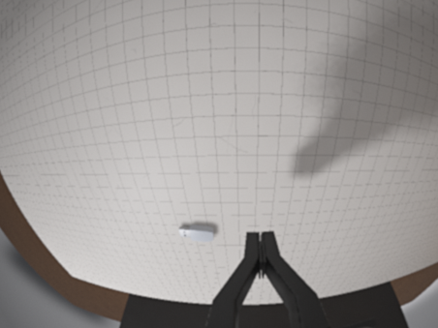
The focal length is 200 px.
**Question:** how much further does the gripper need to advance to be level with the USB stick located at (197, 232)
(Unit: cm)
**Answer:** 3.9 cm.

**Question:** Operator question: is the USB stick located at (197, 232) to the gripper's left in this view? (yes/no)
**Answer:** Yes.

